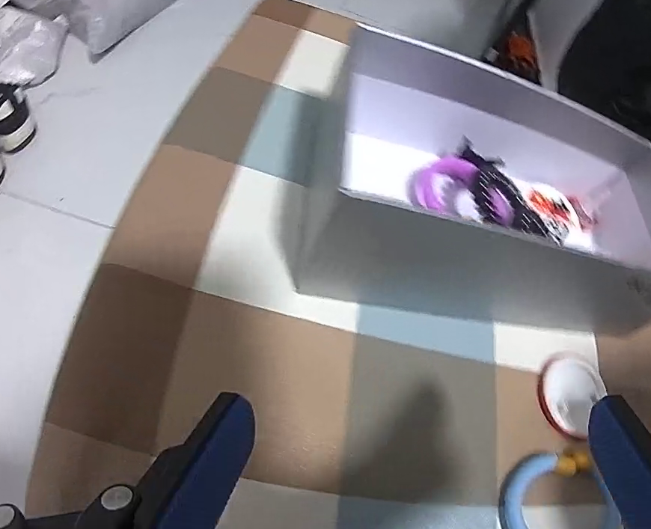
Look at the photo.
[INFO] depth to the red-rimmed round badge at x=570, y=392: 0.183 m
[INFO] distance from camera to pixel x=182, y=152: 0.197 m
[INFO] pixel x=322, y=112 depth estimate: 0.230 m
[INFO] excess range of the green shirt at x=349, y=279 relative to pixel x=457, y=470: can't see any green shirt
